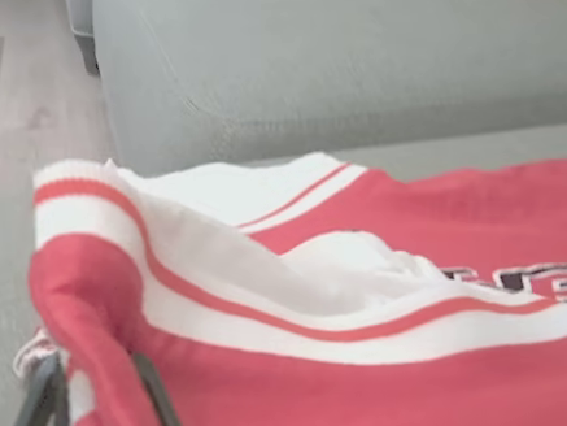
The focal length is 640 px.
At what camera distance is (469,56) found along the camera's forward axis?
0.665m

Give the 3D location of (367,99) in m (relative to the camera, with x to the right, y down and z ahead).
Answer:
(0.066, -0.094, 0.605)

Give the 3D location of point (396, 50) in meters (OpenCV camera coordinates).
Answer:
(0.096, -0.146, 0.664)

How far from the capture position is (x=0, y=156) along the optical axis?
127.0 cm

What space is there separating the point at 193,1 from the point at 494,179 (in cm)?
60.5

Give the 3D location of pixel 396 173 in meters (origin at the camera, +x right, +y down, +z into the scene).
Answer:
(0.060, -0.021, 0.399)

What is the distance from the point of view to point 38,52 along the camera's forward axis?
6.303 ft

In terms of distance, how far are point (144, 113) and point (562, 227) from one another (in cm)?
51.2

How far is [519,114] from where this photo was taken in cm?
63.3

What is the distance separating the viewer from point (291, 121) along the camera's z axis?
0.580 metres

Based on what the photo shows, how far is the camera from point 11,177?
3.925 feet

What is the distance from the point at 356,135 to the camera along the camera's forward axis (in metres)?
0.590

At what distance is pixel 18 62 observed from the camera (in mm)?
1828

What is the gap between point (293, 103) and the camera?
1.936 ft

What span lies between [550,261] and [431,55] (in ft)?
1.349
